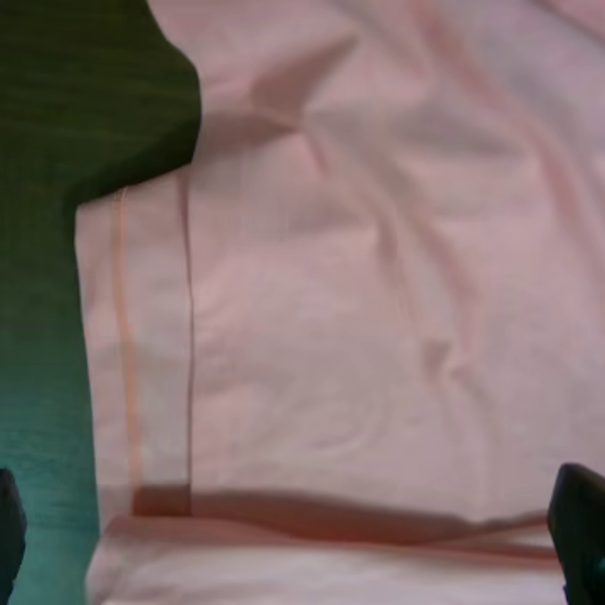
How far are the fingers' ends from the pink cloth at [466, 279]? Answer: 145 millimetres away.
